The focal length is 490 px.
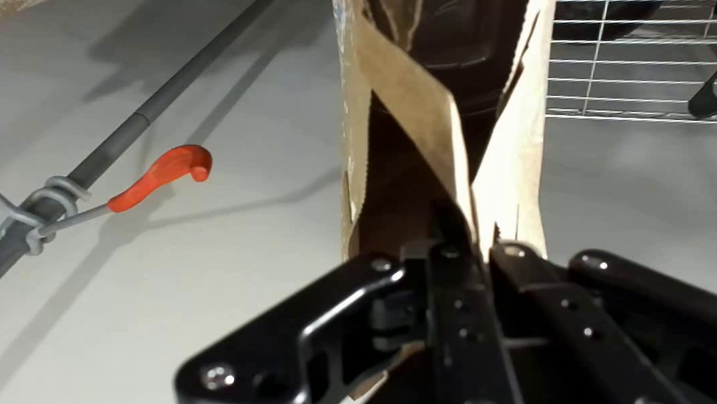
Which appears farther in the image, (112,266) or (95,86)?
(95,86)

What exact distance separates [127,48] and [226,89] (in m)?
0.304

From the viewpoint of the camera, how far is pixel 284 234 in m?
0.785

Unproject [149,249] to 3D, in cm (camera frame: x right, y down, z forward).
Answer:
(-31.1, 7.0, 74.3)

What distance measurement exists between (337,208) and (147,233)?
0.298 metres

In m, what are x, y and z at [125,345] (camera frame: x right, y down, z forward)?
(-0.292, 0.180, 0.630)

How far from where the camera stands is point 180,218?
79.3cm

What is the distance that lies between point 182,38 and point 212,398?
1.310 m

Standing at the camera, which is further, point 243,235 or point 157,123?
point 157,123

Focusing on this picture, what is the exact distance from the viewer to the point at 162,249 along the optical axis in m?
0.744

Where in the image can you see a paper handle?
(414, 88)

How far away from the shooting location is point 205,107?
1031mm

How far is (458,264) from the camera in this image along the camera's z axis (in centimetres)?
12.2

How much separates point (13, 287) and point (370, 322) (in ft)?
2.400

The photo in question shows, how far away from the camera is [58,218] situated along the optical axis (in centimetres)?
59.1

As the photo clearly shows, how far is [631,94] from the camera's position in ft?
3.659

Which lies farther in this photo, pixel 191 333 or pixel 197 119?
pixel 197 119

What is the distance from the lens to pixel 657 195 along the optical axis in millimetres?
920
